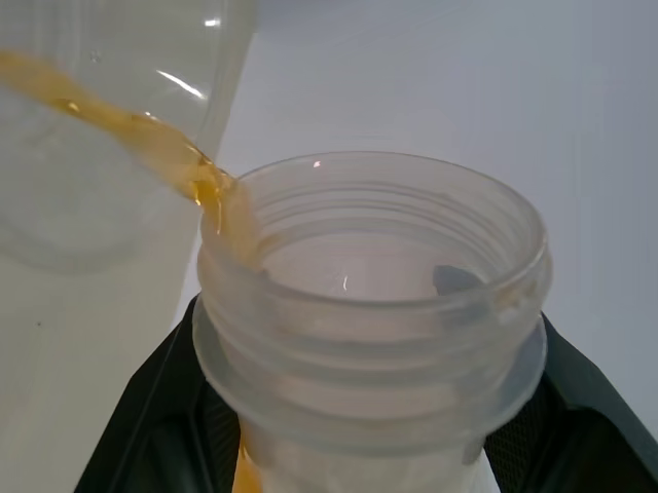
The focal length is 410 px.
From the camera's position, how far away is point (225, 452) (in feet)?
0.230

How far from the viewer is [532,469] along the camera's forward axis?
66mm

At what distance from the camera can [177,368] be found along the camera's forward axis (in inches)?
2.62

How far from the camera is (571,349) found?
7.1 cm

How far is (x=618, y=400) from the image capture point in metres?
0.063

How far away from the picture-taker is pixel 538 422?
0.211ft

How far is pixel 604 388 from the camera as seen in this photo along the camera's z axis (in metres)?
0.065

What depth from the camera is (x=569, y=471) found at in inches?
2.50
